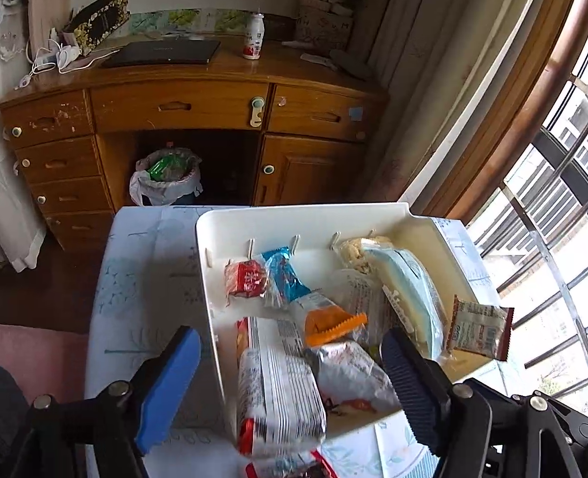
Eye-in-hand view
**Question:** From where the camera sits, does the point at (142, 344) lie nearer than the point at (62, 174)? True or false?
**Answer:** True

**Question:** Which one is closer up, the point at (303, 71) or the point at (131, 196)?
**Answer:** It's the point at (303, 71).

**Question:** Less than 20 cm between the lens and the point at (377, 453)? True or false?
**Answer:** False

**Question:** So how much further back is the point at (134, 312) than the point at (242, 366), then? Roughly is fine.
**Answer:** Looks like 8 cm.

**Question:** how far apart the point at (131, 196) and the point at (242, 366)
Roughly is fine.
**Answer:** It comes to 96 cm.

